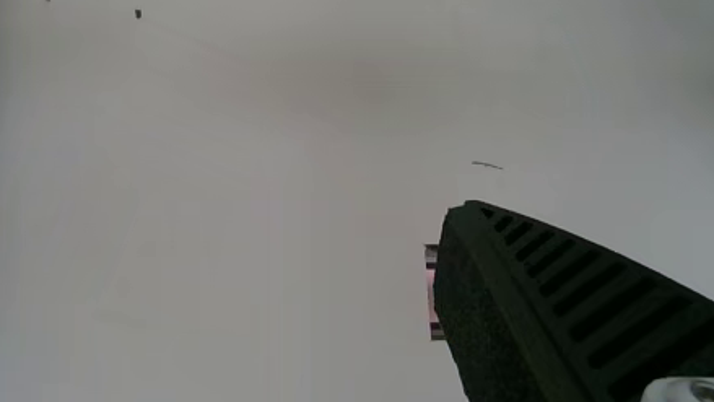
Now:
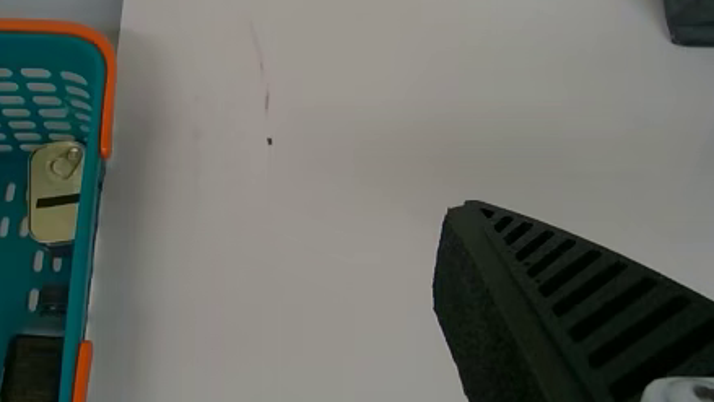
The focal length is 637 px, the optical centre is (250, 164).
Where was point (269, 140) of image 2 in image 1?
[137, 12]
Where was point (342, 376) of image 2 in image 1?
[208, 286]
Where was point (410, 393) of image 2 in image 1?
[282, 303]
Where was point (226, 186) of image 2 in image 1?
[83, 64]
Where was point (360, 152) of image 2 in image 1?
[243, 32]
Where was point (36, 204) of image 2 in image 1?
out of view
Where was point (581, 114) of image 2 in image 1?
[485, 5]
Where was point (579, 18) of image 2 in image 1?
out of view
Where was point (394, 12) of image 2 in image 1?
out of view
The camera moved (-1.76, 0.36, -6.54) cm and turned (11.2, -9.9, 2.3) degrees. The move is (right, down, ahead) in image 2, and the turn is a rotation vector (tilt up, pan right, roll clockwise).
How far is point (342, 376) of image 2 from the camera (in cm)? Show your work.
In image 1: (208, 286)
Lens distortion: small
With the camera's turn undone = (208, 286) rotated by (-11.2, 9.9, -2.3) degrees = (327, 422)
Shift in y = 422 - 376 = 46 px
Pixels from centre = 422 - 164 = 258 px
Depth = (focal length · move down - pixels from centre · move ahead) / shift = (637 · 0.36 - 258 · (-6.54)) / 46 = (229.32 - (-1687.32)) / 46 = 1916.64 / 46 = 41.7 cm
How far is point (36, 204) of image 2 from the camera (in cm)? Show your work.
In image 1: out of view, so can't triangulate
Depth ≈ 57.5 cm
